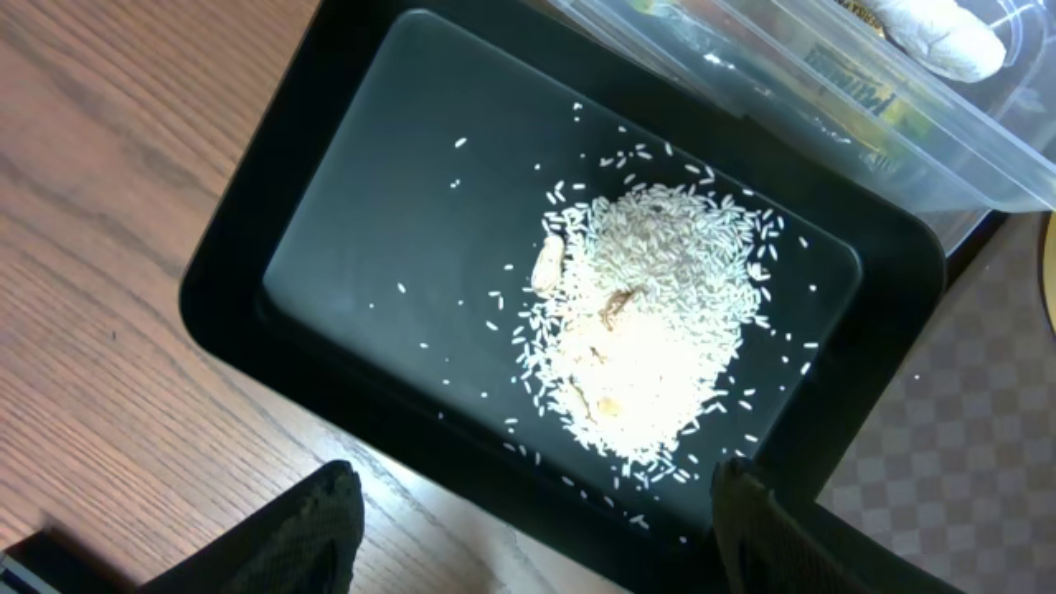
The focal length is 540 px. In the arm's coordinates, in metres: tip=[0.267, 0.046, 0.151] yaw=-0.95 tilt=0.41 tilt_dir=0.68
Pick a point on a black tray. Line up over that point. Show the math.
Black tray: pixel (294, 307)
Where the gripper would land: (538, 355)
Offset right in the image ≈ -0.118 m
Offset up in the image ≈ 0.021 m
Image right, in the arm's axes = (cos(yaw), sin(yaw)) = (cos(-0.95), sin(-0.95)) = (0.582, -0.813)
Image up, in the arm's axes = (-sin(yaw), cos(yaw)) = (0.813, 0.582)
Move = offset right × image right + offset up × image up = -0.118 × (0.582, -0.813) + 0.021 × (0.813, 0.582) = (-0.052, 0.108) m
Goal = tip + move = (0.267, 0.046) + (-0.052, 0.108) = (0.215, 0.154) m
Length of the move = √((-0.052)² + 0.108²) = 0.120 m
Already lined up (within 0.02 m)? 0.120 ≥ 0.02, so no
